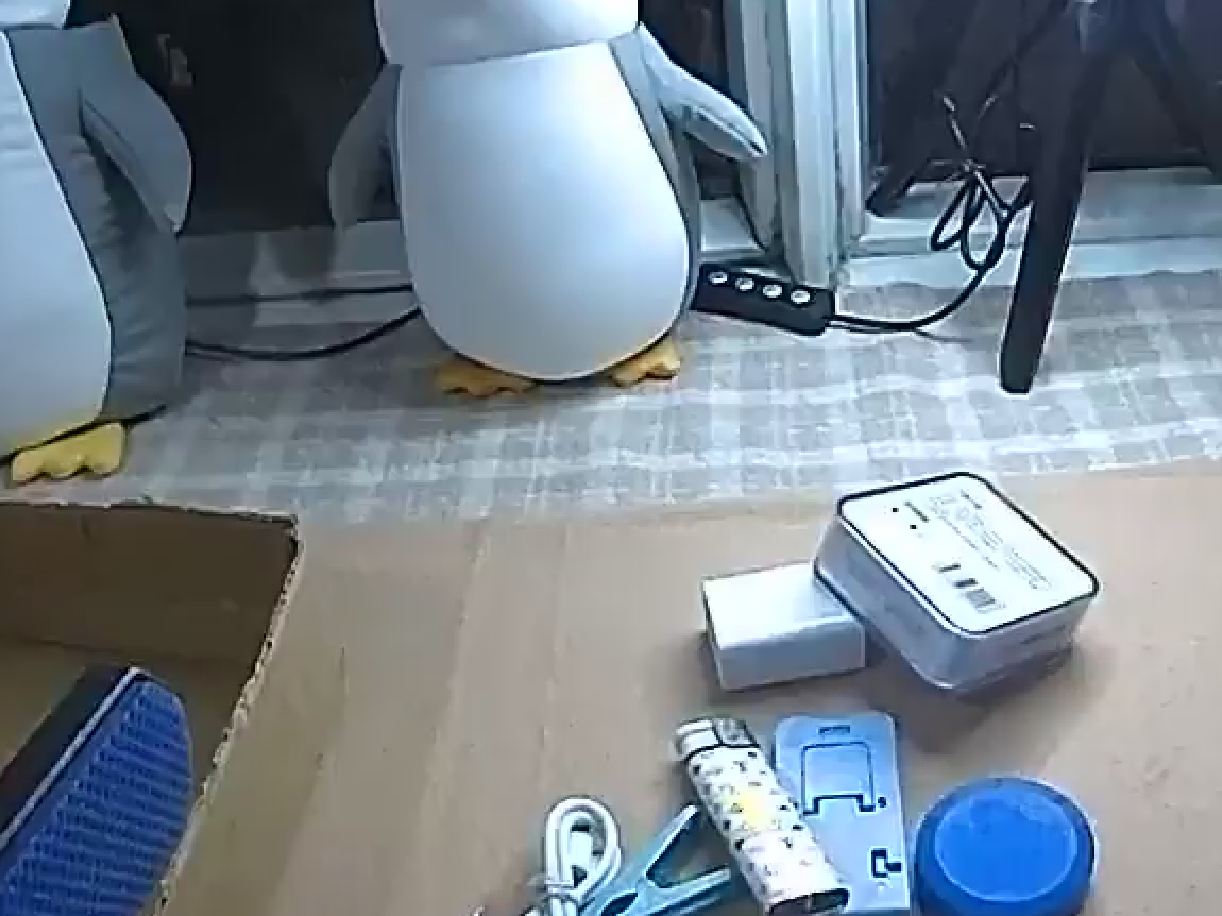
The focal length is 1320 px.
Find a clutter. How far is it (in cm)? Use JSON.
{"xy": [948, 572], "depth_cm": 38.7}
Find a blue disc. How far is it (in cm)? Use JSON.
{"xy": [1008, 851], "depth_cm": 32.9}
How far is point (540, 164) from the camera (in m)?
0.500
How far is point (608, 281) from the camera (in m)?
0.523
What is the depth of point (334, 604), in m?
0.448
